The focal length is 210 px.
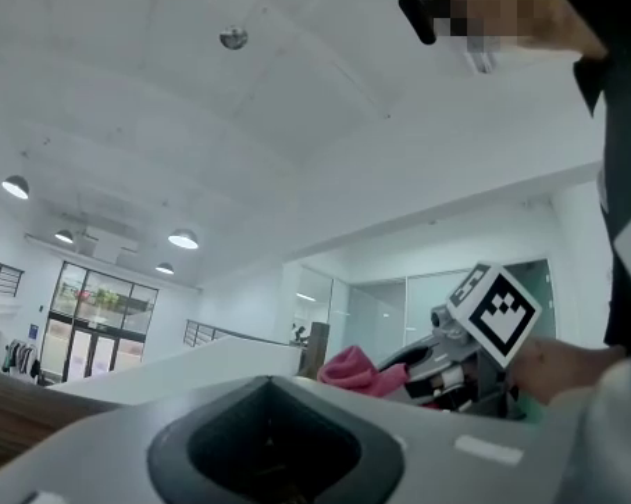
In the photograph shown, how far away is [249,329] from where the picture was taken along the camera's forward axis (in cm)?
312.5

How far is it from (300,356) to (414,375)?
6.158 ft

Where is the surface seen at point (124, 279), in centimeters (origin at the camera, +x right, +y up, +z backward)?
(-565.3, -70.0, -459.0)

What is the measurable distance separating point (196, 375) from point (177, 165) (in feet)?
10.683

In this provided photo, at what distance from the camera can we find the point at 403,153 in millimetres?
1852

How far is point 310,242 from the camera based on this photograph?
2.362m

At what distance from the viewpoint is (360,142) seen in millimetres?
2325

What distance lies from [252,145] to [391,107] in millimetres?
1797

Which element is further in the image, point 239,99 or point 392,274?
point 392,274

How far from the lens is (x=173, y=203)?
11.824ft

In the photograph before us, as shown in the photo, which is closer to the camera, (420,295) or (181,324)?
(420,295)

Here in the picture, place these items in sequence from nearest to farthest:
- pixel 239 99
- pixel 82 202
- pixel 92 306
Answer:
pixel 239 99 → pixel 82 202 → pixel 92 306

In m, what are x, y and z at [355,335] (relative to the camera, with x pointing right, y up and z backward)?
(0.745, -1.467, -3.600)

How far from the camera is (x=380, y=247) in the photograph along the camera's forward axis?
12.709 feet

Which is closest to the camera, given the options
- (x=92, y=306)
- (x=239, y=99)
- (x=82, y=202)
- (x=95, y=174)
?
(x=239, y=99)

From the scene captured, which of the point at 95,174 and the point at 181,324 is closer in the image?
the point at 95,174

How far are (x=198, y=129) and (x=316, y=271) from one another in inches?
111.84

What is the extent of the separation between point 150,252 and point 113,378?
515.3 centimetres

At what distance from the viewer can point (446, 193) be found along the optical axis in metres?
1.461

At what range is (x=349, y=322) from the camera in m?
3.791

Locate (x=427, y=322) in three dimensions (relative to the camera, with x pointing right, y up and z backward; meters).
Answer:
(1.666, -0.982, -2.886)

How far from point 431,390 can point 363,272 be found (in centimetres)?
383.4

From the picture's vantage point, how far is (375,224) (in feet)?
5.998
